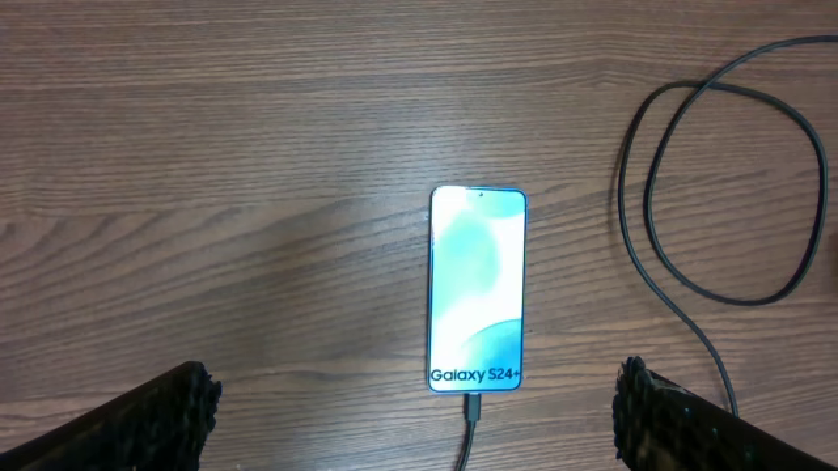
Measured end to end, the light blue-teal screen is approximately 15.6 cm.
A grasp on the light blue-teal screen requires a jaw opening of about 7.2 cm.
In this image, the depth of the light blue-teal screen is roughly 32.9 cm.
A straight line from the light blue-teal screen at (478, 288) to the brown wooden bench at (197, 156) would be 22.9 cm long.
